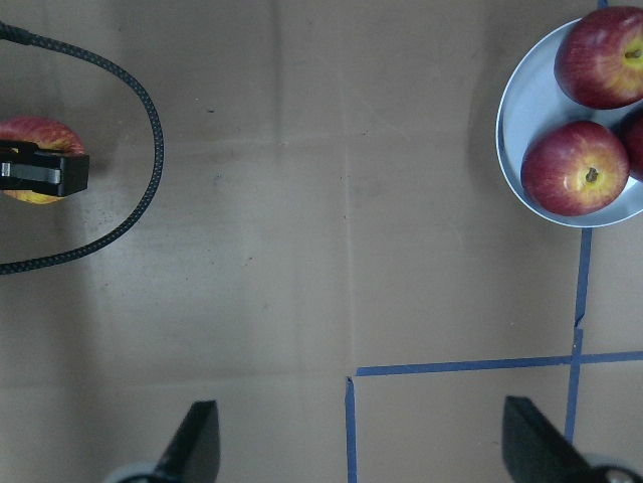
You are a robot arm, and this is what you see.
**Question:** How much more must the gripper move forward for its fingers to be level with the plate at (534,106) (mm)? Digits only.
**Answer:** 277

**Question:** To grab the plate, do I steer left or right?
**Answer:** right

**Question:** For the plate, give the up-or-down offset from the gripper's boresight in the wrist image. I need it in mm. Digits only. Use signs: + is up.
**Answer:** 153

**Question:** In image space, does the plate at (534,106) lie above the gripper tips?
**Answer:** yes

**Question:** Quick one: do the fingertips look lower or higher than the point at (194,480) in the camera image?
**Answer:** higher

